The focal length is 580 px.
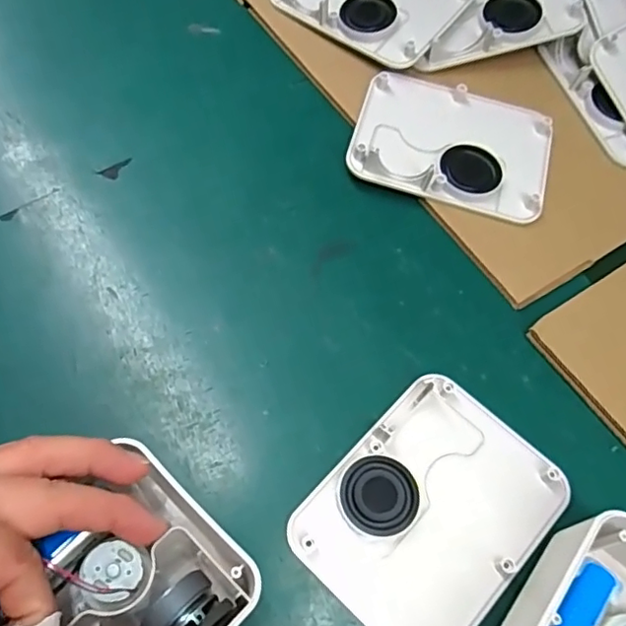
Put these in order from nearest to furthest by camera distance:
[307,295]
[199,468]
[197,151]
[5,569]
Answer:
[5,569] → [199,468] → [307,295] → [197,151]

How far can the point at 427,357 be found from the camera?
0.34 meters

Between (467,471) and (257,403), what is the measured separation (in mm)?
117

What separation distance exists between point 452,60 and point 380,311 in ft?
0.67

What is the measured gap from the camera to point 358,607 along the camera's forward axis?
0.27 metres

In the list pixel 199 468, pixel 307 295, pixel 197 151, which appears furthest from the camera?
pixel 197 151

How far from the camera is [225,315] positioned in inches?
13.48

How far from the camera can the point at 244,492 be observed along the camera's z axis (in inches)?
11.61

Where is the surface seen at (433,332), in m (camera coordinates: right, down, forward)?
(0.069, 0.012, 0.345)

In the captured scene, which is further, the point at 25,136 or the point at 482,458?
the point at 25,136

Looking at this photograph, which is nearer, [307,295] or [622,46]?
[307,295]

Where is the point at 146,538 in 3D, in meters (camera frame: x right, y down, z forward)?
(-0.072, 0.097, 0.241)

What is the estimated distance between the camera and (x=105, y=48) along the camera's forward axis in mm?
420

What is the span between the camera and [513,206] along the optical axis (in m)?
0.38

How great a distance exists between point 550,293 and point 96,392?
10.65 inches

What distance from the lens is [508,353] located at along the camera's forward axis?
343 millimetres

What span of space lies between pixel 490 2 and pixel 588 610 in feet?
1.30

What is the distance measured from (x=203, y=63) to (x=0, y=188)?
0.17m

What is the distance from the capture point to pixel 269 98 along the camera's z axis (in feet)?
1.36

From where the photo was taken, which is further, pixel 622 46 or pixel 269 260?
pixel 622 46

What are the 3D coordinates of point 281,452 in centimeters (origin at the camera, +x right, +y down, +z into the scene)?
(-1.7, 7.5, 30.6)

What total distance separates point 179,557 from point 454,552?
0.14m

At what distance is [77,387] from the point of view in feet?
1.02
